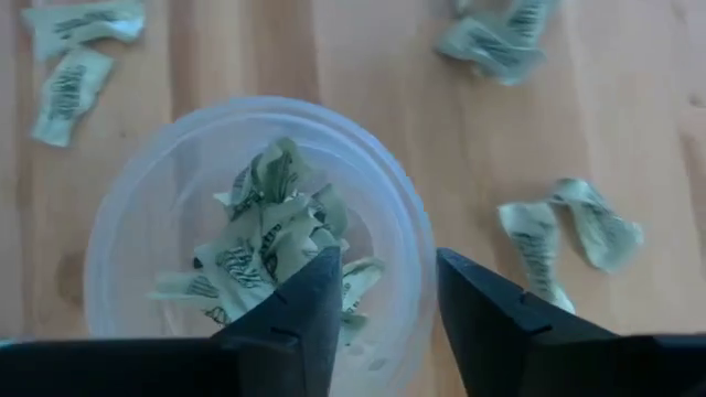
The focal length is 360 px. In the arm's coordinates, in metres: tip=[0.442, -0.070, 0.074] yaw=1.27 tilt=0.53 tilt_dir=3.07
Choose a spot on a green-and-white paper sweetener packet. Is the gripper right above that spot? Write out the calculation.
Green-and-white paper sweetener packet: at (67, 25)
Where the gripper would land: (401, 258)
Gap right in the picture ≈ -0.194 m
Gap up in the picture ≈ 0.135 m
Picture right, in the arm's axes = (cos(yaw), sin(yaw)) = (cos(1.27), sin(1.27)) = (0.296, 0.955)
Picture up, in the arm's axes = (-sin(yaw), cos(yaw)) = (-0.955, 0.296)
Move = gap right × picture right + gap up × picture up = -0.194 × (0.296, 0.955) + 0.135 × (-0.955, 0.296) = (-0.186, -0.145) m
Target = tip + move = (0.442, -0.070) + (-0.186, -0.145) = (0.256, -0.215) m
Length of the move = √((-0.186)² + (-0.145)²) = 0.236 m
Lined up (within 0.02 m)? 0.236 ≥ 0.02, so no
